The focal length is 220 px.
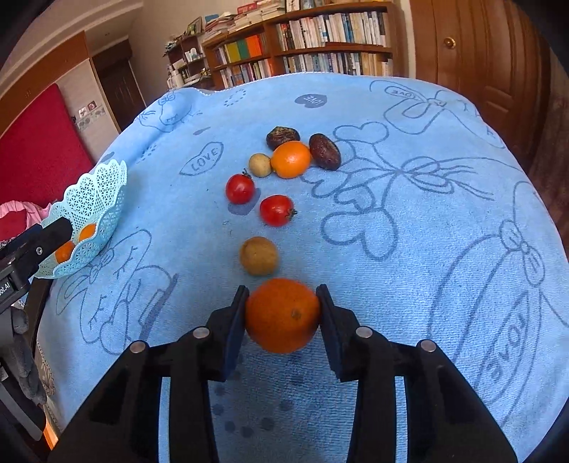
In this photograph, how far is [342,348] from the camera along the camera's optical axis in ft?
0.220

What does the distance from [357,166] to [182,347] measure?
214 mm

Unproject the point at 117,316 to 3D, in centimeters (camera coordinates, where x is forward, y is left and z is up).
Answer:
(14.7, 15.0, -7.4)

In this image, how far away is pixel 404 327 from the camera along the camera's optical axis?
0.111 m

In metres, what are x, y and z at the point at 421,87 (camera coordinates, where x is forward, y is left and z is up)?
(0.329, -0.309, 0.325)

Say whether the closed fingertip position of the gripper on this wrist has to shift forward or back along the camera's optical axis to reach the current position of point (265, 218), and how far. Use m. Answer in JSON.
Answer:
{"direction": "forward", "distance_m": 0.047}

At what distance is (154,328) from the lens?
136 millimetres

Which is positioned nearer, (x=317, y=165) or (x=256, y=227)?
(x=256, y=227)

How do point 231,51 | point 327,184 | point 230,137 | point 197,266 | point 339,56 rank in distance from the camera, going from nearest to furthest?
point 197,266
point 327,184
point 230,137
point 339,56
point 231,51

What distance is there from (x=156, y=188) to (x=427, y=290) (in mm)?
326

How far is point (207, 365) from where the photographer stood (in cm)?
6.2

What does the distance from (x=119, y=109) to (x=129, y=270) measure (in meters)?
5.816

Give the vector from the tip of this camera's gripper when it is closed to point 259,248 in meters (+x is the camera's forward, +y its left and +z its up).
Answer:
(0.016, 0.017, 0.027)

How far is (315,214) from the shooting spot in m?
0.182

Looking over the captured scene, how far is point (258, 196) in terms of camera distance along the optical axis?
0.694 feet

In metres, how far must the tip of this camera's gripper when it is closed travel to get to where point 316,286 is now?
0.025

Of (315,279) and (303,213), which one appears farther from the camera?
(303,213)

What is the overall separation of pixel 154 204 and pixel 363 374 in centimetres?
28.0

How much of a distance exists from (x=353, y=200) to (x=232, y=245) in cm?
11.1

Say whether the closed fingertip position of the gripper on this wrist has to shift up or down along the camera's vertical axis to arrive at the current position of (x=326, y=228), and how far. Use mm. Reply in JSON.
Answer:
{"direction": "up", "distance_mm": 41}

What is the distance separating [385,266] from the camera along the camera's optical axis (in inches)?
5.51

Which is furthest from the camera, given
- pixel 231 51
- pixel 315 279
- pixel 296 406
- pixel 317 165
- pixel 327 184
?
pixel 231 51

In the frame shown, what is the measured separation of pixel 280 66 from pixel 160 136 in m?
1.262

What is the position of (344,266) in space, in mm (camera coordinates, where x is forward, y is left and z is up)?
(147, -43, -22)

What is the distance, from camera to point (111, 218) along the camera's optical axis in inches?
7.62

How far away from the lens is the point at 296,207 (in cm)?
19.2
